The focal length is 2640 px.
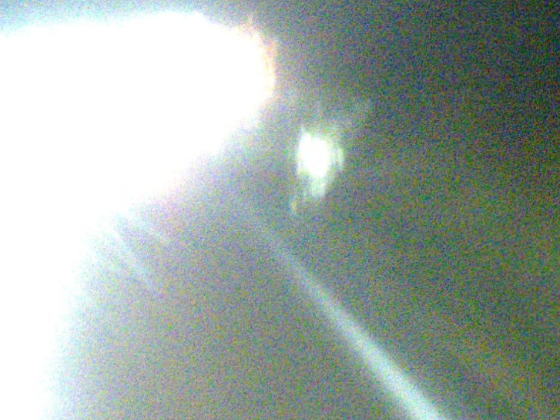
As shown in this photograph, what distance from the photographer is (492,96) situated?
4011 cm

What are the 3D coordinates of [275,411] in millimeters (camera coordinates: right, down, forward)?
(-23, 935, 12430)

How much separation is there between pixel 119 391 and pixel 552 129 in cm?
2012

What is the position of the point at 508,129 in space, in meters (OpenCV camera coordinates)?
(3.40, -1.19, 39.41)

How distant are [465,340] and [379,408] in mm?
3706

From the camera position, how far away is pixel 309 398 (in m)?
13.2

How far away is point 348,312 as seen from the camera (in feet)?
59.0

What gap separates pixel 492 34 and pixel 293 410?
28152mm

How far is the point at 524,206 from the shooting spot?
3547cm

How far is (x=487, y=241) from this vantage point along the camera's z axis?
2962 centimetres

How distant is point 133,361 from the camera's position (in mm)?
14548

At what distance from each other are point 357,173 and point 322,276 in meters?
13.9

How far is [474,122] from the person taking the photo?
40.3 m

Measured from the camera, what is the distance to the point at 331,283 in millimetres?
21158

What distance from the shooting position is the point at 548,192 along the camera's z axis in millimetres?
35773

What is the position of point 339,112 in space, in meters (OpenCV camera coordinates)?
(0.79, -1.30, 35.36)

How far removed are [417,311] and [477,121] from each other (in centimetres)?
2147
